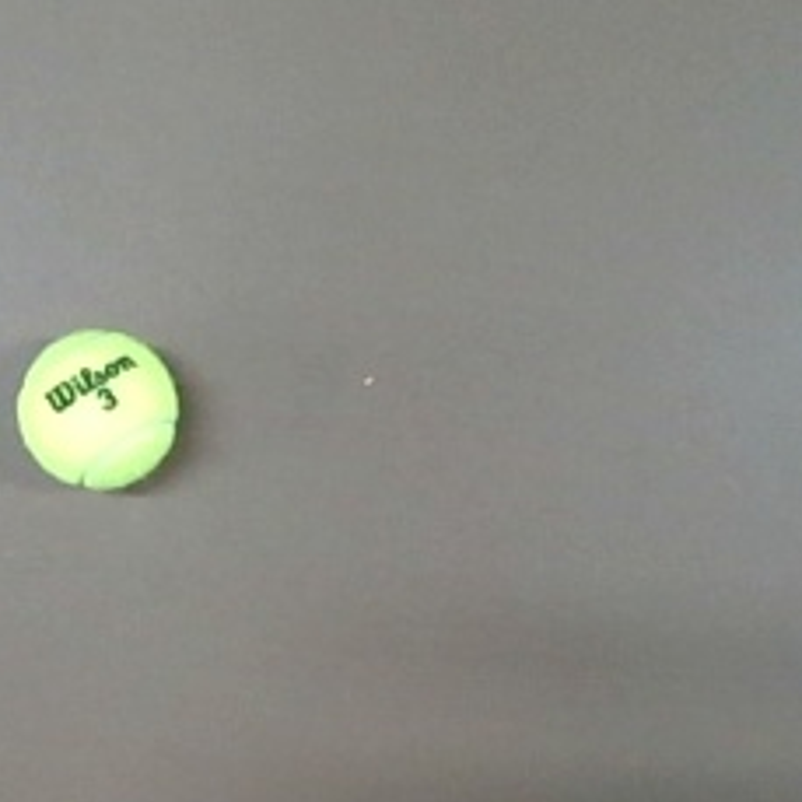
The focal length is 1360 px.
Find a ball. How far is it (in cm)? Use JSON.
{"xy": [96, 404], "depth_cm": 56.5}
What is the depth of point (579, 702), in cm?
64.1
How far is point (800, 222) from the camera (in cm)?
62.3
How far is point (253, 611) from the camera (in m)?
0.64
